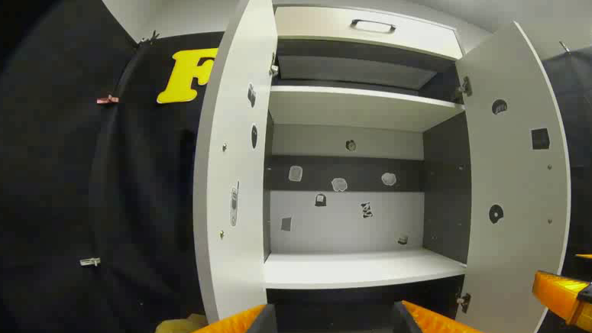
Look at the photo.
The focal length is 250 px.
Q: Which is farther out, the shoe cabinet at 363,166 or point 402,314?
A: the shoe cabinet at 363,166
